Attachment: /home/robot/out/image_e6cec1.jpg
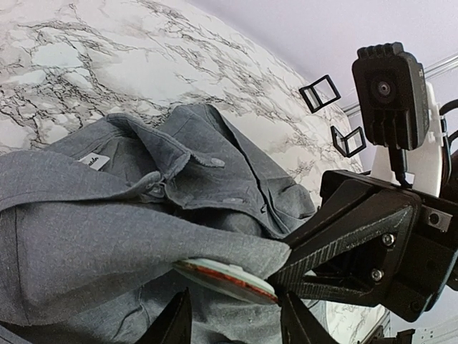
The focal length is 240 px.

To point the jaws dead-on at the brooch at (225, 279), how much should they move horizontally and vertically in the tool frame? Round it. 0 cm to the left / 2 cm up
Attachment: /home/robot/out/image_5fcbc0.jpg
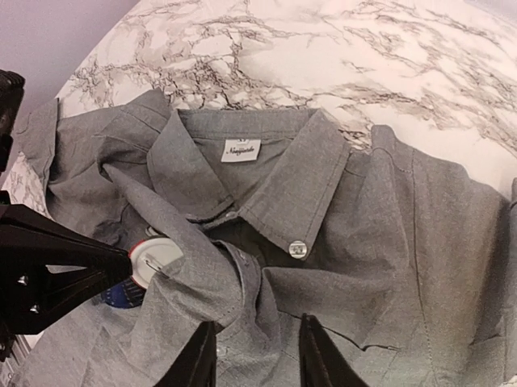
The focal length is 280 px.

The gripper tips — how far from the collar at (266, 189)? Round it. about 11 cm
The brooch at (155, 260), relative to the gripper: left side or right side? left
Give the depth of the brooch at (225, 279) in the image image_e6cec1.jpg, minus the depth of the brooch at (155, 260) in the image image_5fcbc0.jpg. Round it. -7 cm
